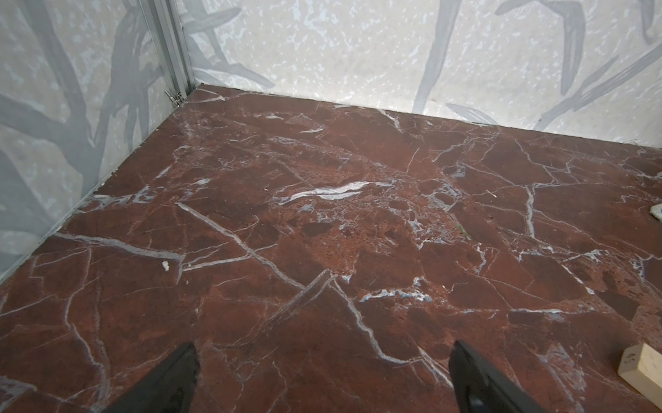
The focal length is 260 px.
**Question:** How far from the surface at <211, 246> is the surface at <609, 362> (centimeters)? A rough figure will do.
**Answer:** 30 centimetres.

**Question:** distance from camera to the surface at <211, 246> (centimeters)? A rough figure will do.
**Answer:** 21 centimetres.

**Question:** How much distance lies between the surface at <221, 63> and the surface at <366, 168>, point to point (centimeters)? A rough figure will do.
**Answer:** 30 centimetres.

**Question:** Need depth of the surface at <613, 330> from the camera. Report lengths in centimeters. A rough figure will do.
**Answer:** 20 centimetres.

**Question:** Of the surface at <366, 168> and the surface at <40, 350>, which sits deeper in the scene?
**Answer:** The surface at <366, 168>.

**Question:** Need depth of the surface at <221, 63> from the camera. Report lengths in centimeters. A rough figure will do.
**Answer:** 41 centimetres.

